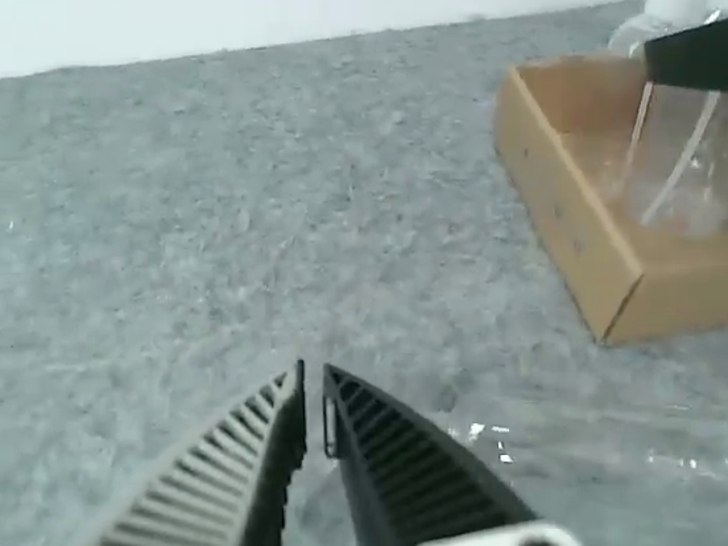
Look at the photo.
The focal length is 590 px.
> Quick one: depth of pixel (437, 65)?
About 18 in.
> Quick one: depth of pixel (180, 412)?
About 11 in.
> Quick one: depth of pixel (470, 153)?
About 15 in.
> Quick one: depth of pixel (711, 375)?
About 11 in.
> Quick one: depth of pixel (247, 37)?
About 19 in.
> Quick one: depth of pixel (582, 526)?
About 9 in.
